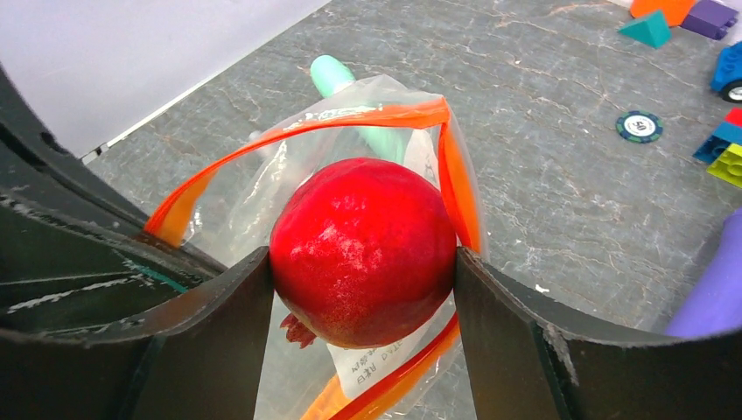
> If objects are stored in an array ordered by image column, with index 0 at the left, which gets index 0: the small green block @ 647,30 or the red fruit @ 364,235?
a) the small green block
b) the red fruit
b) the red fruit
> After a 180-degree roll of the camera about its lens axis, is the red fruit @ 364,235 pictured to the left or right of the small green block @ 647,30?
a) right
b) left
a) right
